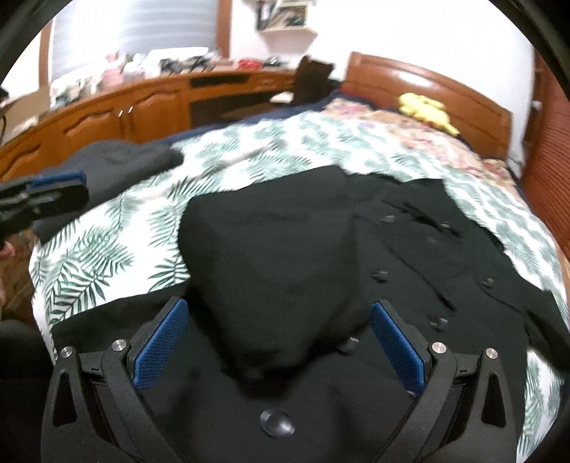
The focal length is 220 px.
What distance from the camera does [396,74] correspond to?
3.787 ft

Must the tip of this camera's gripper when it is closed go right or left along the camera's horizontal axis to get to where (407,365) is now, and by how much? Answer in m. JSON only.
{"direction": "right", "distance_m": 0.050}

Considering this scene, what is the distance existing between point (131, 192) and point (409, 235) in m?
0.482

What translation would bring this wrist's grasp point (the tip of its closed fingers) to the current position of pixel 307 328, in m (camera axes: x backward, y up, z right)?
(-0.001, -0.022, 0.017)

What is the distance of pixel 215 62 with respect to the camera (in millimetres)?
1258

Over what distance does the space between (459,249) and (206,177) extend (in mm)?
486

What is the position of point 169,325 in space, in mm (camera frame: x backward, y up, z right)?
(-86, -41, -51)

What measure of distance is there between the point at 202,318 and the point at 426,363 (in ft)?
0.557

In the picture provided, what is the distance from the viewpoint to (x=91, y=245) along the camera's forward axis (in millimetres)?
225

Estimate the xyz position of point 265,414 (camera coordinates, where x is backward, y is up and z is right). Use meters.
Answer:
(-0.119, -0.128, -0.009)

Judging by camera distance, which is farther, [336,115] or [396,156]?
[336,115]

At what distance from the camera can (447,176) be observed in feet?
1.876

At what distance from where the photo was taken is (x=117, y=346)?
60 mm

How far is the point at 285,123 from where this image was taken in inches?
29.54

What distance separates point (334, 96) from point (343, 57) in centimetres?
56.0

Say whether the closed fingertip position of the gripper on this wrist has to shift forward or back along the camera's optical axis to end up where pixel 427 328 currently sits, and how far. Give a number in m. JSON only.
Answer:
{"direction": "forward", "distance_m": 0.056}

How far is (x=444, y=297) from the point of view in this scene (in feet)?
0.704

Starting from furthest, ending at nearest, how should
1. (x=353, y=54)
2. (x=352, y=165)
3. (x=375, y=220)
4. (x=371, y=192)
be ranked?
1. (x=353, y=54)
2. (x=352, y=165)
3. (x=371, y=192)
4. (x=375, y=220)

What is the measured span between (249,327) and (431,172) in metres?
0.724

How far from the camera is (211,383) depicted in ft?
0.431

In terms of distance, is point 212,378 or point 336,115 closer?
point 212,378

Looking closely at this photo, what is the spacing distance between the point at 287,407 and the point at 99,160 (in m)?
0.541

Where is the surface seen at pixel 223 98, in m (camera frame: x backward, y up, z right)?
(-1.209, 0.914, -0.370)

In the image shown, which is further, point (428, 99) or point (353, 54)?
point (353, 54)

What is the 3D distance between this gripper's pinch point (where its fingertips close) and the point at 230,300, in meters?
0.032

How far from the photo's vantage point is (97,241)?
0.766 feet

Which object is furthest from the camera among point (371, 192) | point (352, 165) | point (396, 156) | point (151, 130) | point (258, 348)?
point (151, 130)
